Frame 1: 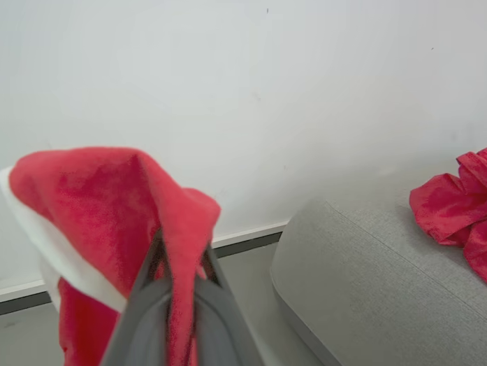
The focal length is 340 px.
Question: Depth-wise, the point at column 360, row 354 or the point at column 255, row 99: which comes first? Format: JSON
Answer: {"estimate": "point at column 360, row 354"}

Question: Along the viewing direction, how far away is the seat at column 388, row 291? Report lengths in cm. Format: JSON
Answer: {"estimate_cm": 52.0}

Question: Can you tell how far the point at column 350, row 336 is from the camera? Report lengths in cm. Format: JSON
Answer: {"estimate_cm": 56.8}

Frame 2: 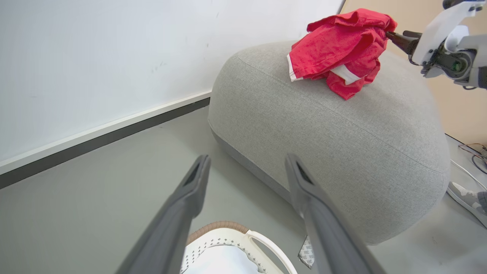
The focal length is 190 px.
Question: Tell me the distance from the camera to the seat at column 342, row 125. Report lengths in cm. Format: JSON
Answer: {"estimate_cm": 34.2}

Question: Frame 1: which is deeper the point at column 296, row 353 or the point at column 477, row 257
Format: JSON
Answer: {"estimate": "point at column 296, row 353"}

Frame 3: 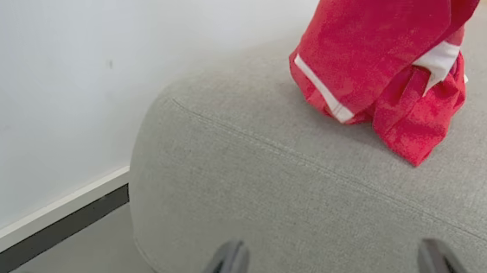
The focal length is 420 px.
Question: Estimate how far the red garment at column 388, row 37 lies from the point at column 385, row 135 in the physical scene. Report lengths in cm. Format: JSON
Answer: {"estimate_cm": 8.5}

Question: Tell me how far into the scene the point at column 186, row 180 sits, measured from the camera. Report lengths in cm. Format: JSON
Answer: {"estimate_cm": 43.8}

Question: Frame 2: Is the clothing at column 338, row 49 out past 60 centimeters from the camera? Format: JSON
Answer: {"estimate": false}

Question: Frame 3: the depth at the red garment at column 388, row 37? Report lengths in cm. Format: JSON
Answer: {"estimate_cm": 33.5}

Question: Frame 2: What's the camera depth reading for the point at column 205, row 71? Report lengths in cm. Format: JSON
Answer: {"estimate_cm": 69.7}

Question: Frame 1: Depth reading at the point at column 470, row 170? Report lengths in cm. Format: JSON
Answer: {"estimate_cm": 50.7}

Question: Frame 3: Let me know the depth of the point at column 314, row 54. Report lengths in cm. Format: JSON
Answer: {"estimate_cm": 39.4}

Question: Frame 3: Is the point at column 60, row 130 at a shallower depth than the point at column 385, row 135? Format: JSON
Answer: {"estimate": false}

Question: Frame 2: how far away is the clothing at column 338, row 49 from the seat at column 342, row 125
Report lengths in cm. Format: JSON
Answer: {"estimate_cm": 13.3}

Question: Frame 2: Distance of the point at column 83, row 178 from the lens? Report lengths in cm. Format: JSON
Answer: {"estimate_cm": 45.7}

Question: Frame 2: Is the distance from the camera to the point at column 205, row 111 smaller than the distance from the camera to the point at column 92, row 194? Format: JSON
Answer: {"estimate": false}

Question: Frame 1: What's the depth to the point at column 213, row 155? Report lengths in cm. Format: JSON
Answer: {"estimate_cm": 74.0}

